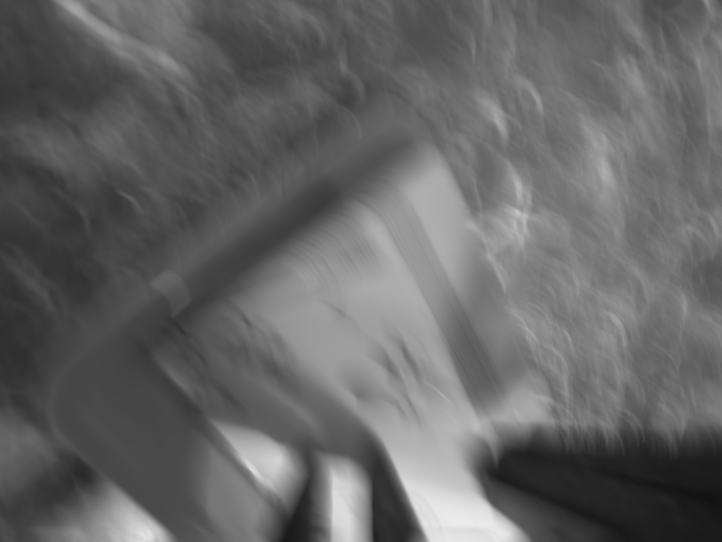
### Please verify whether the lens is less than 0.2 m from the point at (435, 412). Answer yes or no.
yes

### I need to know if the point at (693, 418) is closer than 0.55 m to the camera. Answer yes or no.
yes

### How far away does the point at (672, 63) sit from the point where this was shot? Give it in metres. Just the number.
0.266

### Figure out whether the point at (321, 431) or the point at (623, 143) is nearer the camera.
point at (321, 431)

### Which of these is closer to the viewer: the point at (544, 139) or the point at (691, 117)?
point at (544, 139)

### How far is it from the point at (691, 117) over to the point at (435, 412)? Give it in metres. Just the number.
0.342

